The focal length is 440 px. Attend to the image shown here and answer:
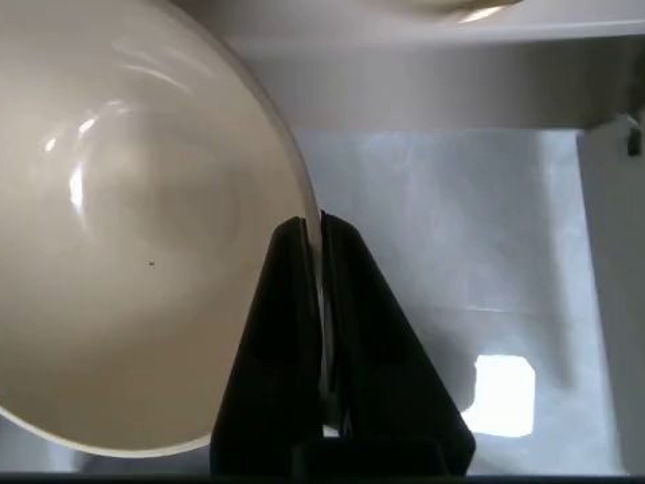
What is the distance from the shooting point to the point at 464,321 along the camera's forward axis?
2.255 feet

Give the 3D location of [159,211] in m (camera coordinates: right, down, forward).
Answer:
(-0.066, -0.012, 0.174)

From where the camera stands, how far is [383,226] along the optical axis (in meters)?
0.688

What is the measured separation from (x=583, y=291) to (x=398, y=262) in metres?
0.260

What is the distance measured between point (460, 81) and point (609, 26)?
278 mm

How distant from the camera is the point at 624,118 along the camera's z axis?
39.1 cm

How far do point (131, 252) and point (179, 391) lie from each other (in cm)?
6.2

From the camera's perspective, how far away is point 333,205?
0.694m

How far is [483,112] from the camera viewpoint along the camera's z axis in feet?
1.693

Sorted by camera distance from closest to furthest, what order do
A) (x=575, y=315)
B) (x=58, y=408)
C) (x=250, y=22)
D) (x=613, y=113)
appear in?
(x=58, y=408), (x=250, y=22), (x=613, y=113), (x=575, y=315)

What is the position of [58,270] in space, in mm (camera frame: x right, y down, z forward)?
(-106, 12, 168)

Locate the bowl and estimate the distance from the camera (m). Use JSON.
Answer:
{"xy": [83, 230], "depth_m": 0.173}

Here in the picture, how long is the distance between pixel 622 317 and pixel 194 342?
0.478m

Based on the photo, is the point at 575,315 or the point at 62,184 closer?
the point at 62,184

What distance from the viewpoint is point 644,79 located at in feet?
1.187

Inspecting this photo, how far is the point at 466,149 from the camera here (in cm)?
65.7

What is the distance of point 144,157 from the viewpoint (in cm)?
16.9

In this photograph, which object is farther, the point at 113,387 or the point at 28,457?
the point at 28,457
